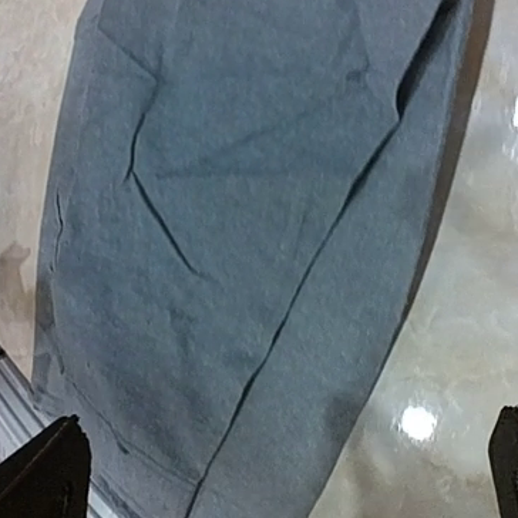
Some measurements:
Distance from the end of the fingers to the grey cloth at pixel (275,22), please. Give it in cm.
16.4 cm
